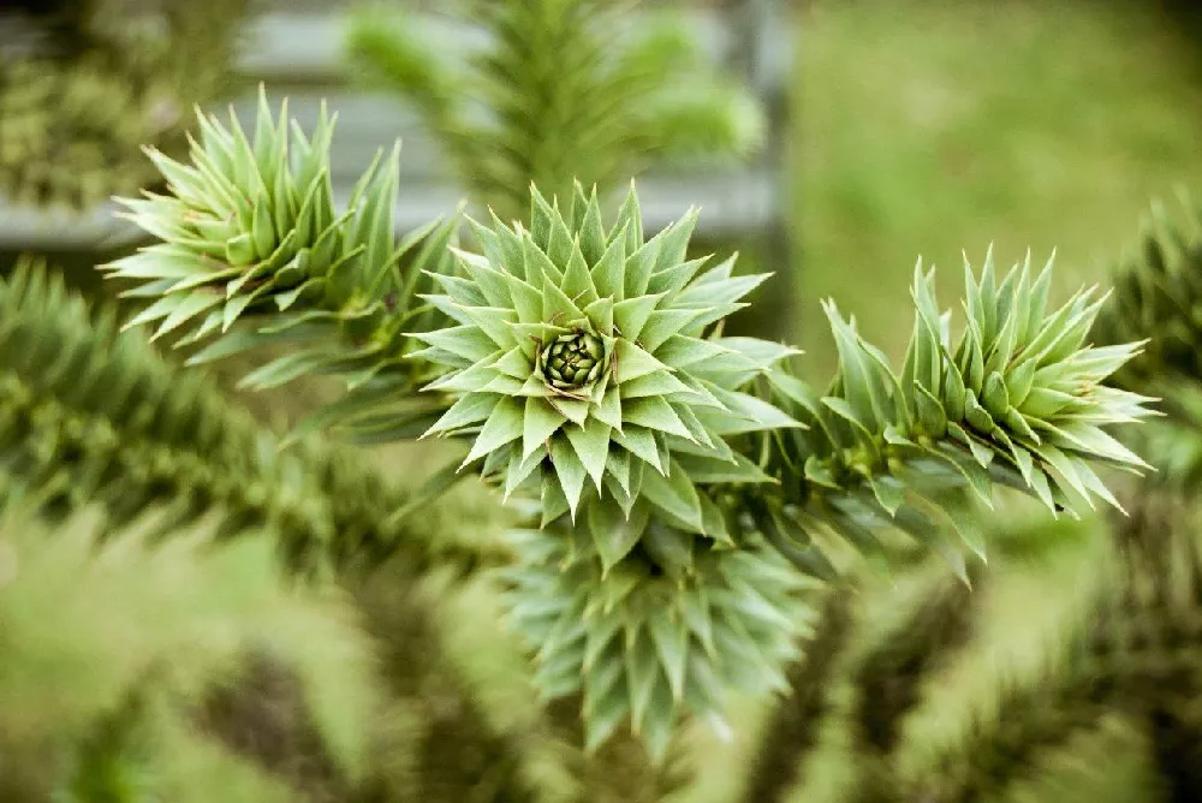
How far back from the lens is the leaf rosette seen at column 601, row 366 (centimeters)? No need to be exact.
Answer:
It's 32cm away.
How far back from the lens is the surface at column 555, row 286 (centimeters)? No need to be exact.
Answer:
It's 31cm away.
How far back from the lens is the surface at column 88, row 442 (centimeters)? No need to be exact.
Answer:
It's 44cm away.
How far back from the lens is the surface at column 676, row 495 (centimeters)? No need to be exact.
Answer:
It's 34cm away.
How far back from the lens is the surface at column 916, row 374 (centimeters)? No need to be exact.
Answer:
It's 34cm away.
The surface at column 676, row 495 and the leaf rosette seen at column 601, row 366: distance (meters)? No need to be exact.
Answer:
0.04m
